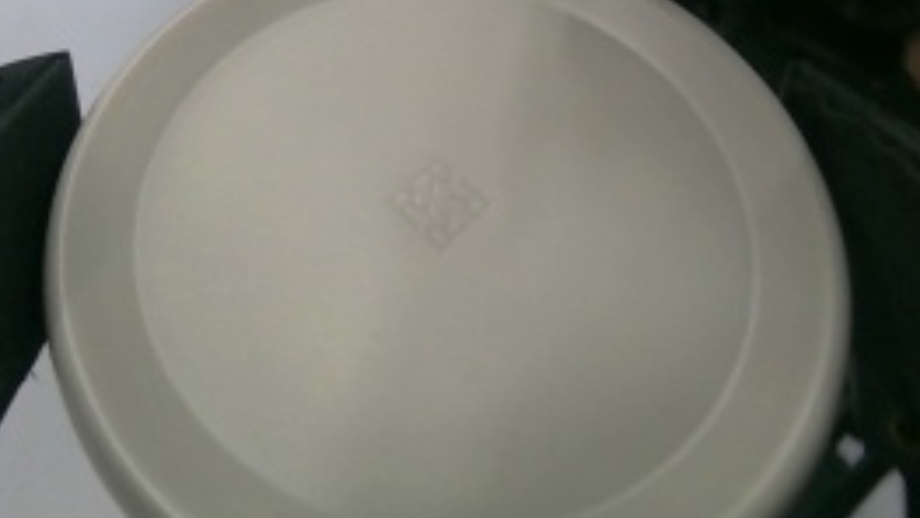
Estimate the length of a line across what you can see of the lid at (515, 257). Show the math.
Actual size ≈ 8.1 cm
Endpoints: (50, 257), (841, 257)
Size in pixels = 841 - 50 = 791 px
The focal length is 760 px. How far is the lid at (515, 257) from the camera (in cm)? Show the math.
Depth = focal length · actual size / size in pixels = 760 · 8.1 / 791 = 7.8 cm
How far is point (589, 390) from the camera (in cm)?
7.3
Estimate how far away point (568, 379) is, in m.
0.074
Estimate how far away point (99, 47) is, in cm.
28.7
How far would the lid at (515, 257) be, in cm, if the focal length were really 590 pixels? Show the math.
Depth = focal length · actual size / size in pixels = 590 · 8.1 / 791 = 6.0 cm
